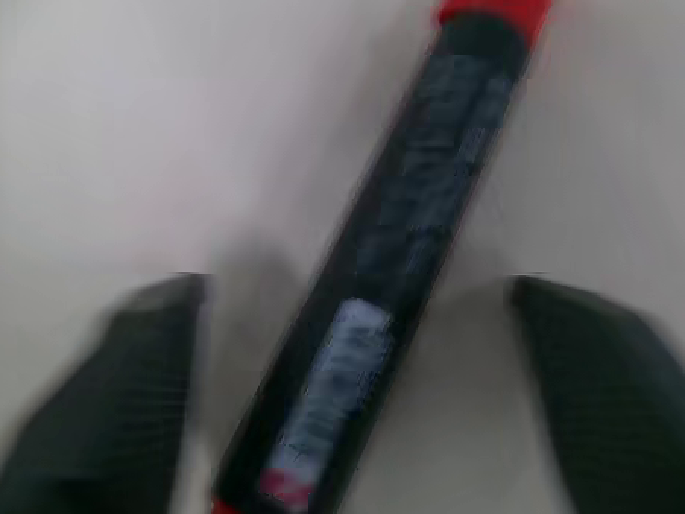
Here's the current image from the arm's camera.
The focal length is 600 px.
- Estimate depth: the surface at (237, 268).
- 107 mm
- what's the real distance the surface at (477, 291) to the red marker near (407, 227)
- 21 mm
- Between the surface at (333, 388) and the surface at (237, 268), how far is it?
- 32 mm
